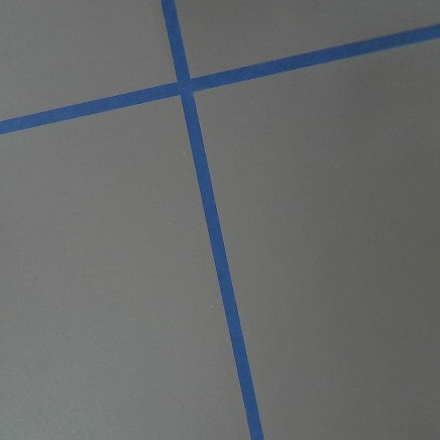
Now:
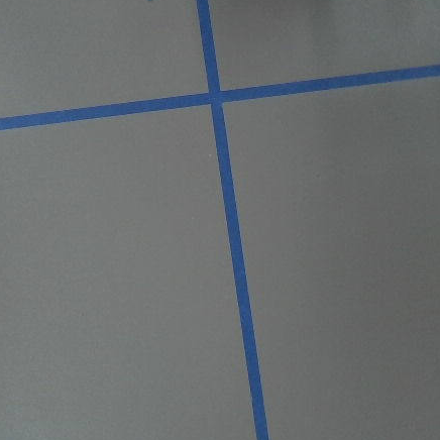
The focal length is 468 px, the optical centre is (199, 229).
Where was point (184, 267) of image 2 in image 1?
[164, 277]
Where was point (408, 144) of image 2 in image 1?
[411, 122]
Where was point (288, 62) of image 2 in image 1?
[265, 37]
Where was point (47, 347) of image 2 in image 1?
[30, 367]
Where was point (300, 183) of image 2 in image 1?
[286, 176]
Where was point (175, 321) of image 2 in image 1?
[159, 334]
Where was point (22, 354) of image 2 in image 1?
[6, 375]
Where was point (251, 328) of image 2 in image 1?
[242, 338]
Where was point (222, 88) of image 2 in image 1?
[192, 75]
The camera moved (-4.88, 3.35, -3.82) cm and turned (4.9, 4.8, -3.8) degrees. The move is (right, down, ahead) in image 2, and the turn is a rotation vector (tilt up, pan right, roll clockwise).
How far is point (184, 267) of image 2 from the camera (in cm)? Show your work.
Same point in image 1: (164, 277)
Lens distortion: small
With the camera's turn undone = (164, 277) rotated by (-4.9, -4.8, 3.8) degrees = (119, 315)
Parallax in x = 119 - 184 = -65 px
Pixels from centre = 119 - 199 = -80 px
Depth = (focal length · move right - pixels from centre · move ahead) / parallax = (468 · (-4.88) - (-80) · (-3.82)) / (-65) = (-2283.84 - 305.6) / (-65) = -2589.44 / (-65) = 39.8 cm
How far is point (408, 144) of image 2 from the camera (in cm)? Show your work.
Same point in image 1: (411, 122)
Lens distortion: small
With the camera's turn undone = (411, 122) rotated by (-4.9, -4.8, 3.8) degrees = (368, 179)
Parallax in x = 368 - 408 = -40 px
Pixels from centre = 368 - 199 = 169 px
Depth = (focal length · move right - pixels from centre · move ahead) / parallax = (468 · (-4.88) - 169 · (-3.82)) / (-40) = (-2283.84 - (-645.58)) / (-40) = -1638.26 / (-40) = 41.0 cm
